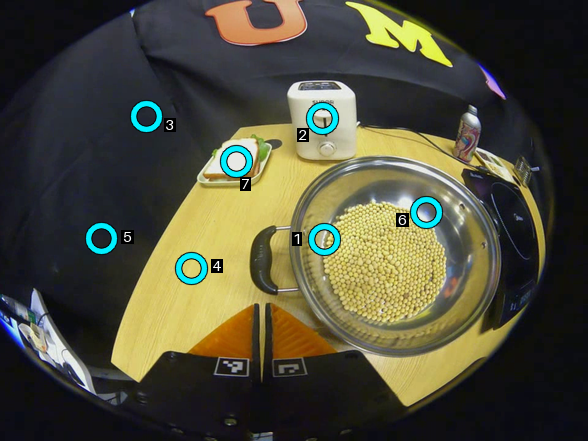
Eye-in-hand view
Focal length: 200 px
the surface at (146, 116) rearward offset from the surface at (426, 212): 16.7 cm
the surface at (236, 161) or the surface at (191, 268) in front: the surface at (191, 268)
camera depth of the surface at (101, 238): 40.2 cm
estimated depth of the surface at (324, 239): 24.4 cm
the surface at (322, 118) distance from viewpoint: 30.0 cm
